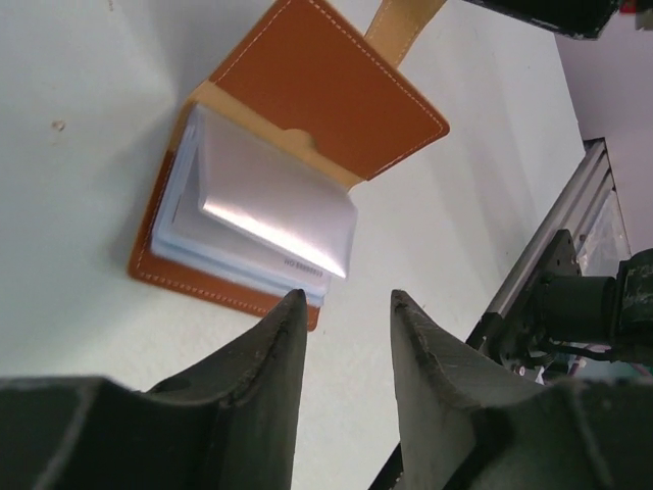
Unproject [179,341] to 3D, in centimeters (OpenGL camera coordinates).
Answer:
(-6.4, -4.2, -19.4)

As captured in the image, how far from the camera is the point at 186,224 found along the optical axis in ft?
0.610

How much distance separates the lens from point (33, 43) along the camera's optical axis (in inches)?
6.54

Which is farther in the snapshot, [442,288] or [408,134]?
[442,288]

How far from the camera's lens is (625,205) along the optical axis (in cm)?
61.7

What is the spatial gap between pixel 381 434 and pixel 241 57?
0.745ft

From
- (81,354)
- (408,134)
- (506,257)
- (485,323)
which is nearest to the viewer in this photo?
(81,354)

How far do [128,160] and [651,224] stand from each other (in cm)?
69.9

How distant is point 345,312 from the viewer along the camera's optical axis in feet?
0.849

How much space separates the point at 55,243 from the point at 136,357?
0.054 meters

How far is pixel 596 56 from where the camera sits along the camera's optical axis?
540 mm

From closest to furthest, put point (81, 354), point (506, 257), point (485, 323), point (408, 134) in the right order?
point (81, 354) < point (408, 134) < point (485, 323) < point (506, 257)

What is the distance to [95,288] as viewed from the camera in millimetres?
175

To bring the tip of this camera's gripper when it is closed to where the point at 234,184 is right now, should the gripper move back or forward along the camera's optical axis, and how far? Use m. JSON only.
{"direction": "forward", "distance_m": 0.039}

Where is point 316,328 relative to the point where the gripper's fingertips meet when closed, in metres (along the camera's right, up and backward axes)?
(-0.012, -0.028, -0.095)

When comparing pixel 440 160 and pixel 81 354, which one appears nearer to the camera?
pixel 81 354

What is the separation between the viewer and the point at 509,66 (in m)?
0.414

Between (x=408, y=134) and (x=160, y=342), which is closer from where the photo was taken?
(x=160, y=342)

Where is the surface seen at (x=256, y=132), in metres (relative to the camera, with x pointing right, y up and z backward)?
(-0.032, 0.053, -0.208)

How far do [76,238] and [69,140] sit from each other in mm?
37

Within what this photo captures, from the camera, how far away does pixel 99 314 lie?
0.175 m

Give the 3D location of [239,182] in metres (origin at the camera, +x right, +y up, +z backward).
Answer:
(-0.037, 0.027, -0.190)

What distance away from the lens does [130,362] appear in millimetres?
181

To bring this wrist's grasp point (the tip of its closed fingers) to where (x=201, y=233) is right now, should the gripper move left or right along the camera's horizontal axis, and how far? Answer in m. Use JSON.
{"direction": "left", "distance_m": 0.061}

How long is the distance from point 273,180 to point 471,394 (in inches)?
6.27

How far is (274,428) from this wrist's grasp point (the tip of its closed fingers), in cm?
7.0

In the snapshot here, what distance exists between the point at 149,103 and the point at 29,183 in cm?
5.7
